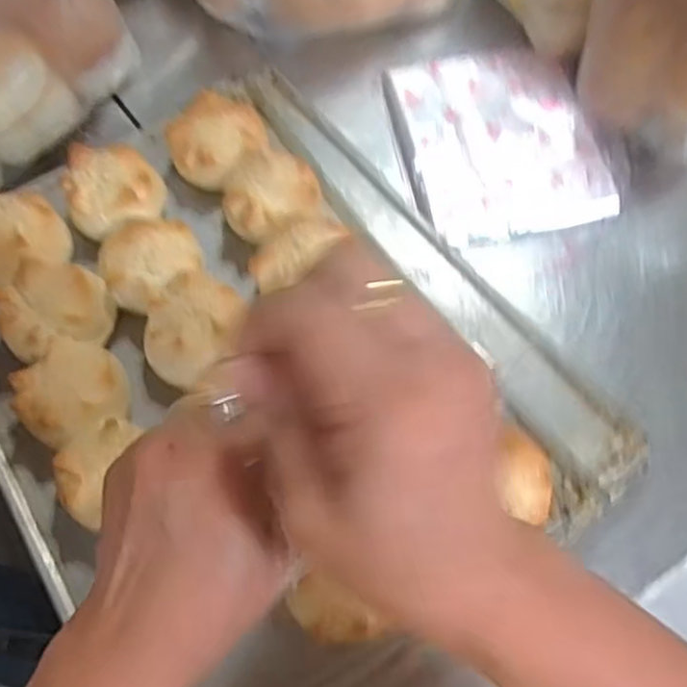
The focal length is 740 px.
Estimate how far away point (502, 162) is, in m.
0.624
